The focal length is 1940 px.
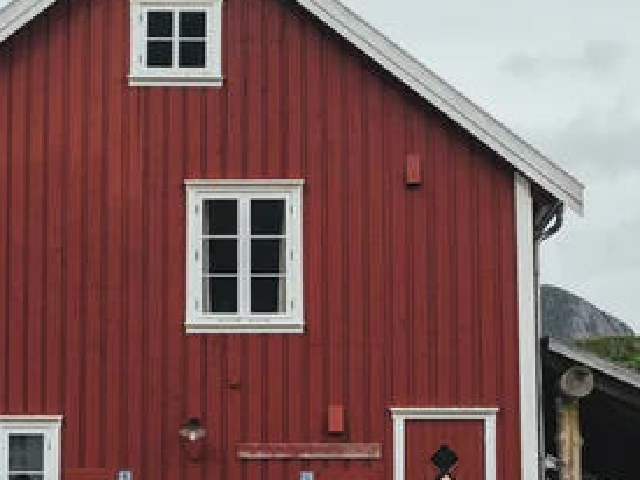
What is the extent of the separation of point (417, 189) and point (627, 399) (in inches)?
118

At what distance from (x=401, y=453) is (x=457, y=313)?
5.00 ft

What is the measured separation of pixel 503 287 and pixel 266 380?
2.58 m

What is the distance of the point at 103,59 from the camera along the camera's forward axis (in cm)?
1983

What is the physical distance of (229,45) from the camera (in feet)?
65.4

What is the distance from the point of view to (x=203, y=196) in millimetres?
19687

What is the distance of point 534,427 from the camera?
1933 cm

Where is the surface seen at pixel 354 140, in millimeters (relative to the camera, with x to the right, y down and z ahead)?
(355, -1007, 19803)

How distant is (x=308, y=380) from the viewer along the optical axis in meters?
19.4

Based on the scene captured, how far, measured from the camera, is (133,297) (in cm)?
1944

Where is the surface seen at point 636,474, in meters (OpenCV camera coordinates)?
(3.98, 2.94, 24.36)

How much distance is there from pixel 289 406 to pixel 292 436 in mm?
303

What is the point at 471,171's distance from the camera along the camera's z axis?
1975 centimetres

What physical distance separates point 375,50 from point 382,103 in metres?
0.56

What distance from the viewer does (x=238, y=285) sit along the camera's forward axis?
19.6 meters

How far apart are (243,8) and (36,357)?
13.6 ft

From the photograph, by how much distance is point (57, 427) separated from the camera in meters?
19.1

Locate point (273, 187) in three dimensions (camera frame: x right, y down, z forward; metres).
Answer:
(-0.47, -0.53, 19.70)
